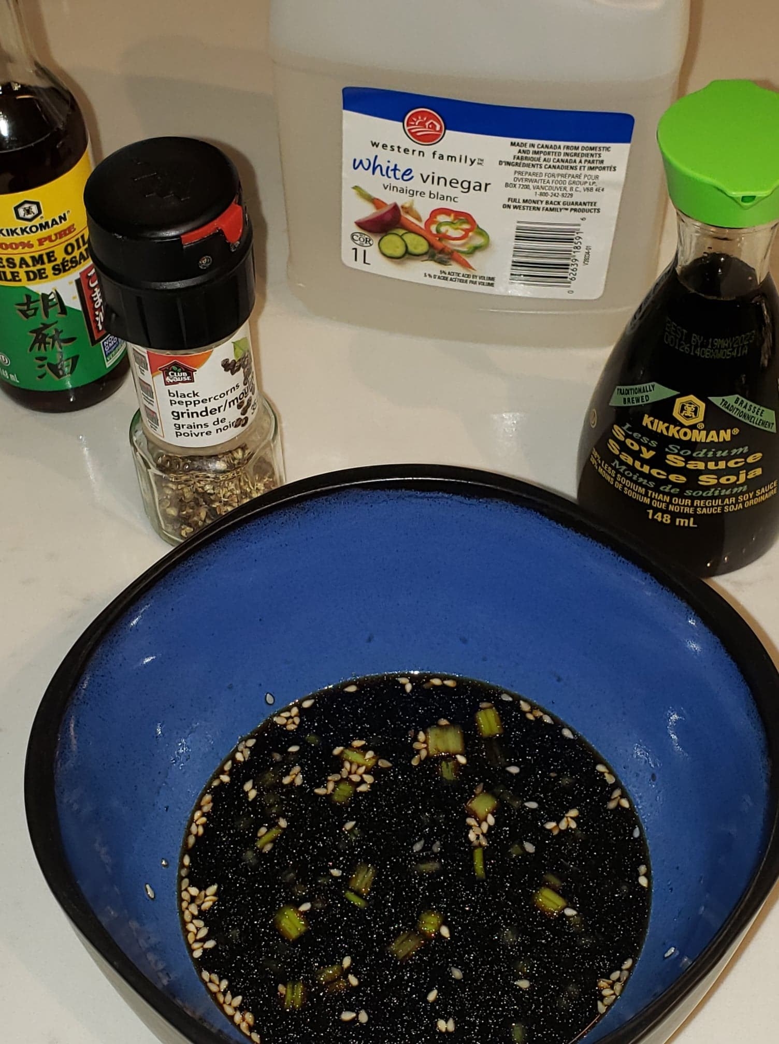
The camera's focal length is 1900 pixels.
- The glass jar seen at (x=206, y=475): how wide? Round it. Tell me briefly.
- Somewhere near 0.05 meters.
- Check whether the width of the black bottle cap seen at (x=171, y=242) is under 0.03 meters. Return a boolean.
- false
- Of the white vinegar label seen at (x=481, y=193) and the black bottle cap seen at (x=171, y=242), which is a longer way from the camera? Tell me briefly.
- Farther: the white vinegar label
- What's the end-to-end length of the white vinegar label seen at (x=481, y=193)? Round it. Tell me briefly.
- Looks like 0.09 meters.
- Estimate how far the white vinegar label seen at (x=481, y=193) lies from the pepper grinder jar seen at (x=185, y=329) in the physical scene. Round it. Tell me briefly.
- About 0.12 meters apart.
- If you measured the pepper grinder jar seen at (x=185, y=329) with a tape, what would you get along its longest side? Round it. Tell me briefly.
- Best guess, 0.11 meters.
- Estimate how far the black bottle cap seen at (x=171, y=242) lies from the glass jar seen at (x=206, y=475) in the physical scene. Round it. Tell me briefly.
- ~0.10 meters
